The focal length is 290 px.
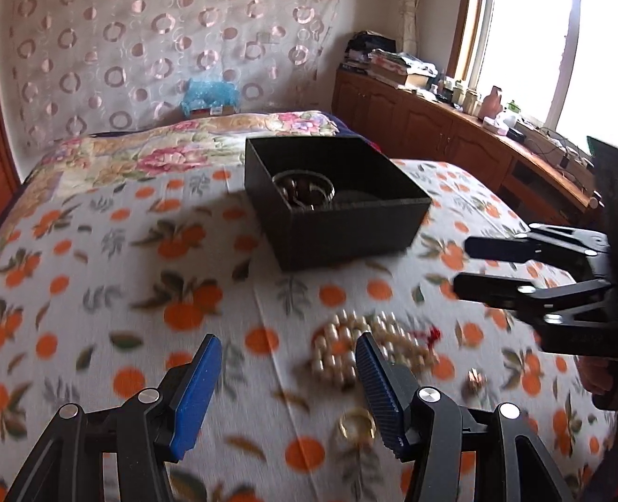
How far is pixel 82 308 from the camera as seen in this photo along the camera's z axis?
0.516 ft

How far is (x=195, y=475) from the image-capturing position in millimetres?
103

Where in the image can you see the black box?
[332,201]

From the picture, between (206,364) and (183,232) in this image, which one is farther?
(183,232)

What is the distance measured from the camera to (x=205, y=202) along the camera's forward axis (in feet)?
0.872

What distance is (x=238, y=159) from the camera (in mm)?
964

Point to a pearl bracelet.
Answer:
(339,346)

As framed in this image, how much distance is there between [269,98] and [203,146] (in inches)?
44.22

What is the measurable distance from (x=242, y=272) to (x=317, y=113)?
142.7 centimetres

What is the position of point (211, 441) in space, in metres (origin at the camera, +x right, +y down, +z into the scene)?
(-0.049, 0.098, 0.119)

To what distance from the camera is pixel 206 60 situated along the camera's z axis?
5.095 feet

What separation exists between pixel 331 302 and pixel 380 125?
6.074 feet

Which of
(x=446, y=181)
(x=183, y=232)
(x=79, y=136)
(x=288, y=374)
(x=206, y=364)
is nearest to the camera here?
(x=206, y=364)

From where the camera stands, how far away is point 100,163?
0.872 metres

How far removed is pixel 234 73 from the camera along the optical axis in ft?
5.564

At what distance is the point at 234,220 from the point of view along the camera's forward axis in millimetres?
252

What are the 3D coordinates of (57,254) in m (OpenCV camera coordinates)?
(-0.226, -0.001, 0.187)

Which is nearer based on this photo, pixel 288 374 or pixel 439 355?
pixel 288 374

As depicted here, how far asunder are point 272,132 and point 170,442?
1.295m
